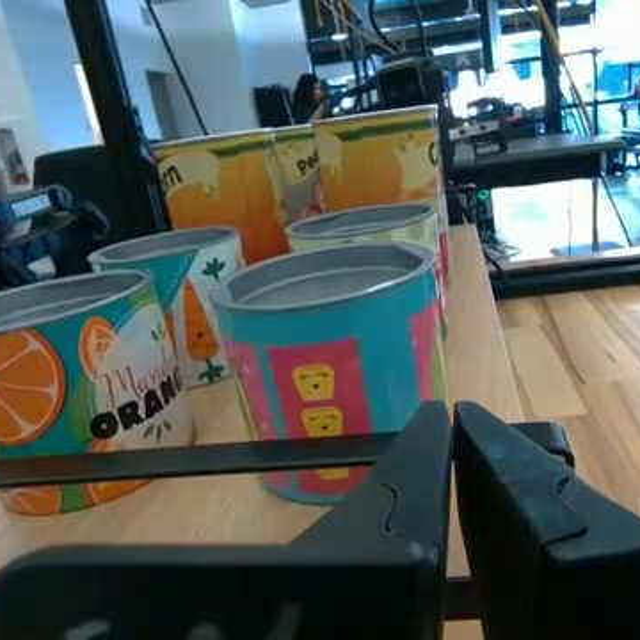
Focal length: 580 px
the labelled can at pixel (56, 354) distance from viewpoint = 16.2 centimetres
